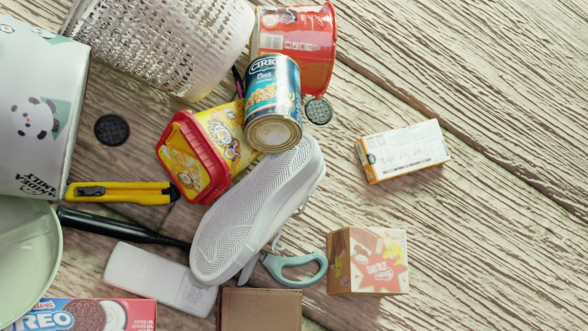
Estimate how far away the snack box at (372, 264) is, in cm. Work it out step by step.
Edge pixels: (326, 255), (407, 255)
True size: about 11.8 cm
Size in the image = 407 - 326 = 81 px
Focal length: about 540 px
Depth = focal length * true size / size in the image = 540 * 11.8 / 81 = 78.7 cm
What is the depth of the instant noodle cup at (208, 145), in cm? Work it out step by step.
Edge pixels: (173, 182), (261, 152)
True size: about 12.7 cm
Size in the image = sqrt((261 - 173)^2 + (182 - 152)^2) = 93 px
Depth = focal length * true size / size in the image = 540 * 12.7 / 93 = 73.7 cm
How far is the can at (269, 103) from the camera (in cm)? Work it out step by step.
Edge pixels: (273, 52), (273, 153)
True size: about 13.1 cm
Size in the image = 153 - 52 = 101 px
Depth = focal length * true size / size in the image = 540 * 13.1 / 101 = 70.0 cm
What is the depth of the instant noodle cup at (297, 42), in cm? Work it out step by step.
Edge pixels: (317, 4), (317, 99)
True size: about 13.8 cm
Size in the image = 99 - 4 = 95 px
Depth = focal length * true size / size in the image = 540 * 13.8 / 95 = 78.4 cm
